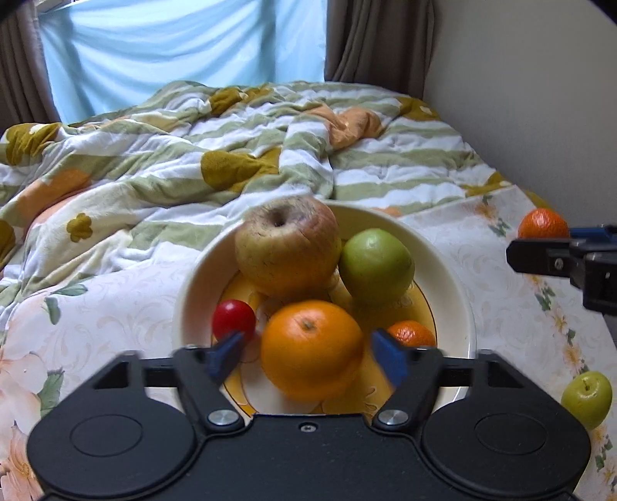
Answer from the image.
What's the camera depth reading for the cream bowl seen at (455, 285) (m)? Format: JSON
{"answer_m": 0.186}

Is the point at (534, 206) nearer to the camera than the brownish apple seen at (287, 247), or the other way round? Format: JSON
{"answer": "brownish apple seen at (287, 247)"}

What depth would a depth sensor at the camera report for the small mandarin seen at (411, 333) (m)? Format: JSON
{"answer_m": 0.157}

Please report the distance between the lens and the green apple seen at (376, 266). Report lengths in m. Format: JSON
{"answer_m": 0.175}

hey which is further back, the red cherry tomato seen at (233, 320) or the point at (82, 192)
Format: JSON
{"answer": "point at (82, 192)"}

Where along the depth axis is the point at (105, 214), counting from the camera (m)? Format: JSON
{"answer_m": 0.468}

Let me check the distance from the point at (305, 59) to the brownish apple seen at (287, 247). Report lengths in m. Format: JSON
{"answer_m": 1.320}

